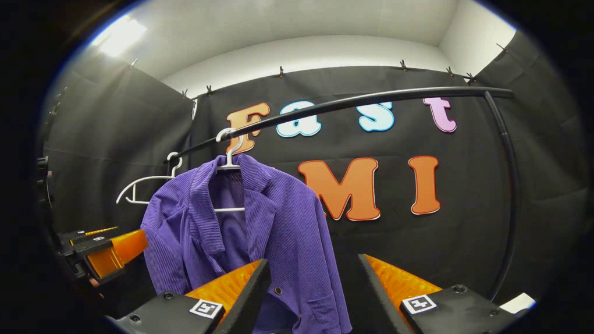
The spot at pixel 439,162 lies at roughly 75cm from the camera.
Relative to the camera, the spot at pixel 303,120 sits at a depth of 99cm.
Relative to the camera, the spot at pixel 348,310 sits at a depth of 70cm.
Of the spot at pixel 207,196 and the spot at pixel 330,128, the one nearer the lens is the spot at pixel 207,196.
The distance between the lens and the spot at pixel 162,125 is 95cm.
